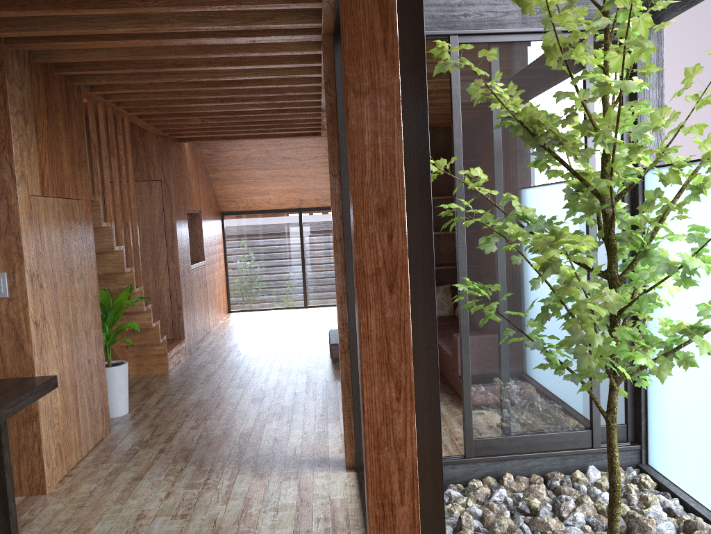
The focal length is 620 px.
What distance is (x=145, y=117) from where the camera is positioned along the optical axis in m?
5.29

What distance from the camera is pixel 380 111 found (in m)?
1.14

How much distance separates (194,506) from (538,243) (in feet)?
7.22

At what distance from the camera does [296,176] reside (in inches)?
345

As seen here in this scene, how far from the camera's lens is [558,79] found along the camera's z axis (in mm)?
3276

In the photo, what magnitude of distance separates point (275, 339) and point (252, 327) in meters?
1.05

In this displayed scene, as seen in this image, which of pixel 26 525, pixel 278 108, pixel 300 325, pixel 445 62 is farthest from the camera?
pixel 300 325

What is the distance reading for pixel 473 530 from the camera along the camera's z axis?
2862mm

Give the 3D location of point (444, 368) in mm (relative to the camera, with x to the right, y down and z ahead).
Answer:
(634, 793, 4975)

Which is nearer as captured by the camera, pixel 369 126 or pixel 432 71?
pixel 369 126

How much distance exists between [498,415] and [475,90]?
1.85m

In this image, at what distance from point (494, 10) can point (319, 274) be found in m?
6.71

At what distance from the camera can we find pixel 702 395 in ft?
9.53

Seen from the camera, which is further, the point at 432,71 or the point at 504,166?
the point at 432,71

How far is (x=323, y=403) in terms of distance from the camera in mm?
4561

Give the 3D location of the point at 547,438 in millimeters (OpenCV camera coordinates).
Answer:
(1012, 932, 3425)

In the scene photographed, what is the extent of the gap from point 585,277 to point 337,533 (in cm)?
186

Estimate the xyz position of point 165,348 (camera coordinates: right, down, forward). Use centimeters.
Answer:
(-187, 73, 576)

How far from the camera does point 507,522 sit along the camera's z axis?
9.52 feet

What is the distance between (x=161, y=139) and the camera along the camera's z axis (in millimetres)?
6349

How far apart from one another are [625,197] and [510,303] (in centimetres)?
86

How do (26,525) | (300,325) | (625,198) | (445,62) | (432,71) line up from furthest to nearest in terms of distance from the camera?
1. (300,325)
2. (432,71)
3. (625,198)
4. (26,525)
5. (445,62)

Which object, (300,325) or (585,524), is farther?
(300,325)
